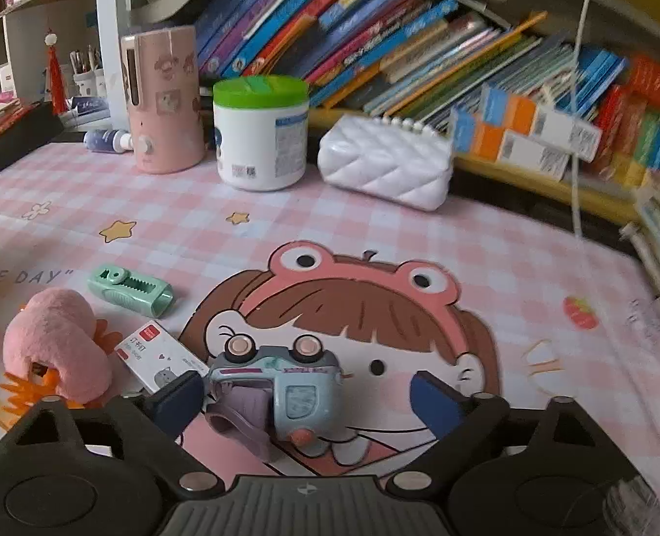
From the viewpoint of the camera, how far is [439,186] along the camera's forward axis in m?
0.311

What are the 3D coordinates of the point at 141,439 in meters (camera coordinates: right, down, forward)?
(-0.040, 0.036, 0.064)

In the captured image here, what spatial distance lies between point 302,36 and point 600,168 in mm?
435

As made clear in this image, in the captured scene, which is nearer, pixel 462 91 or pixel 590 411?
pixel 590 411

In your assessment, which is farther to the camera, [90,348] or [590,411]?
[590,411]

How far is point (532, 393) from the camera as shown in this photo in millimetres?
196

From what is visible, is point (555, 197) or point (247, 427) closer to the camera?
point (247, 427)

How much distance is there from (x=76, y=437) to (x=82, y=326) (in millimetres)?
143

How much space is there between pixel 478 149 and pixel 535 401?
289 mm

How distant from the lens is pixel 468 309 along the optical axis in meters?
0.249

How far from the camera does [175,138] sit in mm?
356

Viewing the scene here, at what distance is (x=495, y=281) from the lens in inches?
10.92

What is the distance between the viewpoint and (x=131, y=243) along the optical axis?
27.4 cm

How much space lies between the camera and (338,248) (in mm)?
290

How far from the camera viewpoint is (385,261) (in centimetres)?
28.1

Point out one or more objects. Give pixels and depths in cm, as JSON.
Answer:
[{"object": "pink cartoon mat", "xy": [415, 237], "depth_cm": 31.2}, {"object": "small pale-blue plastic toy car", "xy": [276, 386], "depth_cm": 14.7}, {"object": "white staple box", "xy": [156, 354], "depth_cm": 17.8}]

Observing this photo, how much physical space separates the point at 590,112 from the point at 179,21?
1.860 ft

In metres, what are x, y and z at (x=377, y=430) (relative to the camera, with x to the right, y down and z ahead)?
(0.026, 0.083, 0.174)
